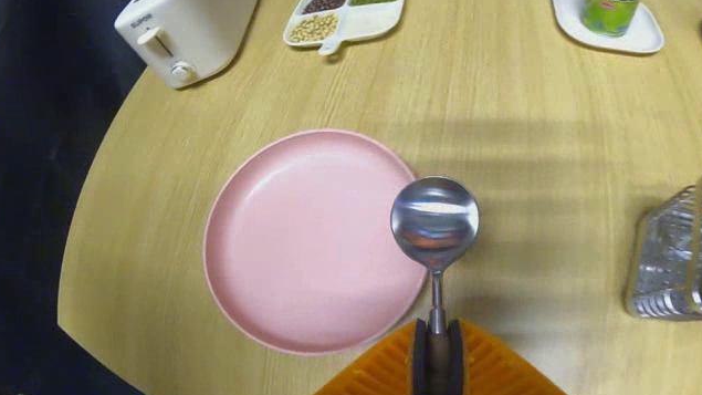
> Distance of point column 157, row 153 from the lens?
42.7 centimetres
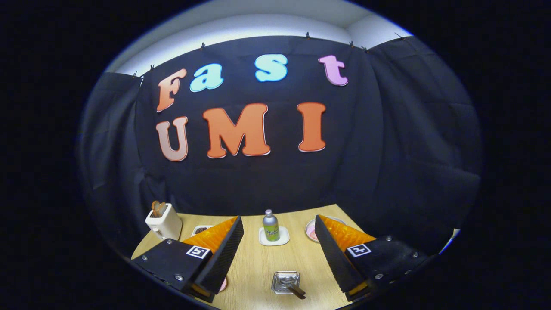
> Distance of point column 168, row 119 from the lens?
64.6 centimetres
